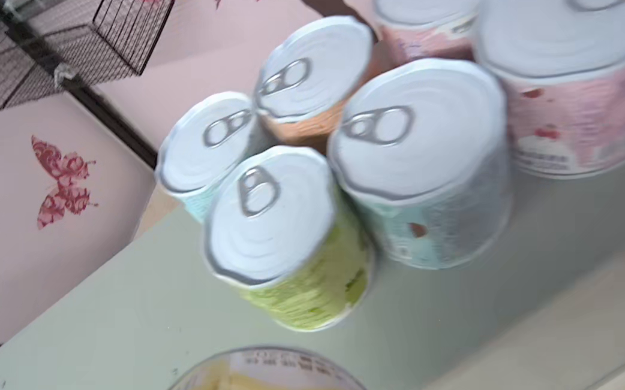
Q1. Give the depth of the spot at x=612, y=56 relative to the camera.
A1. Roughly 16.6 centimeters

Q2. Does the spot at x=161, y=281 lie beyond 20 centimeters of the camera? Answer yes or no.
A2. Yes

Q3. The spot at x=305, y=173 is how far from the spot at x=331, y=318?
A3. Roughly 7.3 centimeters

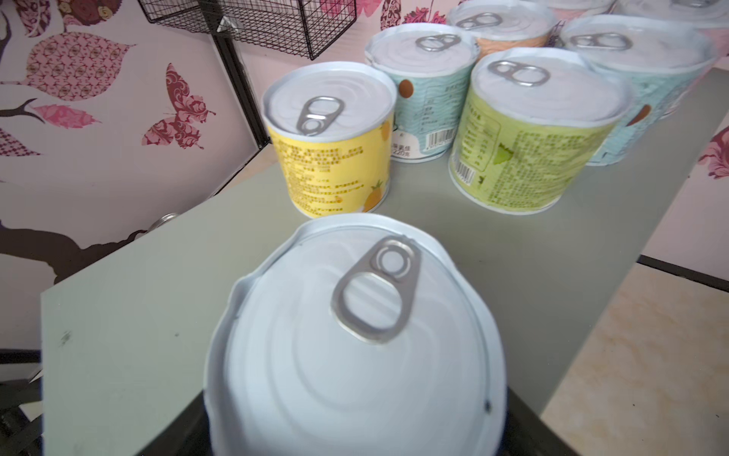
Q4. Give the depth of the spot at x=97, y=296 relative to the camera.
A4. Roughly 14.8 centimeters

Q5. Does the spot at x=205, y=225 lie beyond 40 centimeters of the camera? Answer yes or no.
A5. No

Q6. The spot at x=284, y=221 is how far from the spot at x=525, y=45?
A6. Roughly 19.7 centimeters

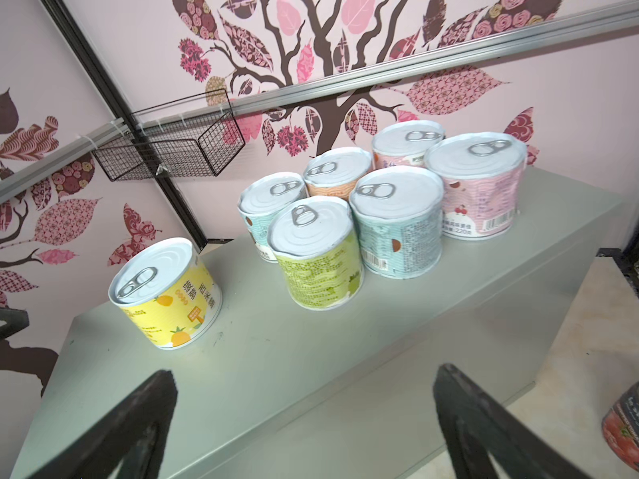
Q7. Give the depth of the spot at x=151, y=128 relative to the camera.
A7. Roughly 73.8 centimeters

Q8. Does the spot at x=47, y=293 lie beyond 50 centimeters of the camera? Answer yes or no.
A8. Yes

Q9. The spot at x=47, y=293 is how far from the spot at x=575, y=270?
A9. Roughly 96.4 centimeters

